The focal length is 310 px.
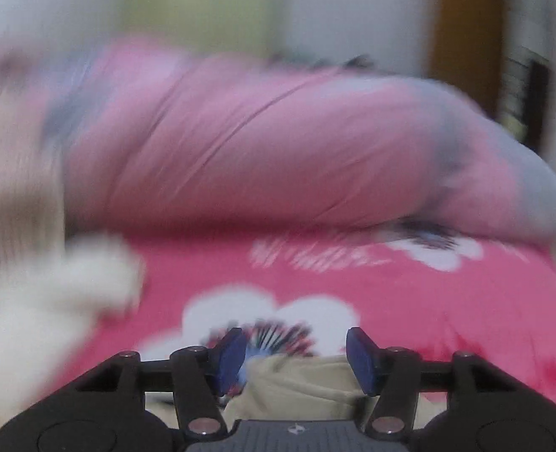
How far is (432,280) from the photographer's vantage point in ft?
1.308

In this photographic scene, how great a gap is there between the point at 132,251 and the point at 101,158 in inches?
5.65

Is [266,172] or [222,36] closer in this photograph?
[266,172]

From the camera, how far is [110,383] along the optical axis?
0.241ft

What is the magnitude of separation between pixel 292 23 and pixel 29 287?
6.906 feet

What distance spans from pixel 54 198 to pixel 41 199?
26 mm

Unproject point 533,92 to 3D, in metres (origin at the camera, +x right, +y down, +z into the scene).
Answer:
(1.626, -0.946, 1.421)

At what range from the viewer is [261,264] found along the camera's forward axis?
0.414 metres

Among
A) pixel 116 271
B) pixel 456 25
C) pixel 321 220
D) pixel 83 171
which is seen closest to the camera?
pixel 116 271

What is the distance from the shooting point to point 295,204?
482 millimetres

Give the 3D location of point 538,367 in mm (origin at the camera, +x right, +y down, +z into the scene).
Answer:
(303, 155, 247)

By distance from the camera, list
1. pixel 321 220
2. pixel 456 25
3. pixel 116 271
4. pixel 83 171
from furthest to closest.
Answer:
pixel 456 25 > pixel 321 220 > pixel 83 171 > pixel 116 271

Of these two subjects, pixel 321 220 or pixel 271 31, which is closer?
pixel 321 220

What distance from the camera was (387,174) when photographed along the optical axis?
0.467 meters

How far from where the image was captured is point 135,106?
398mm

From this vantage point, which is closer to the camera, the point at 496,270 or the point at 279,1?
the point at 496,270

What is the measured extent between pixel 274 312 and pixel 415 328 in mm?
159

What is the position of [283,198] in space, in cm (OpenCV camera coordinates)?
(0.8, -4.0, 47.0)

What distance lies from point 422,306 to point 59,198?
51.2 cm

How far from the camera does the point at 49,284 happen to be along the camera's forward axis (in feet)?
0.897

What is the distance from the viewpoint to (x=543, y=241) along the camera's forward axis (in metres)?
0.545

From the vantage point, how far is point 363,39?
1773 millimetres

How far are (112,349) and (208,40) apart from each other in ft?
5.895
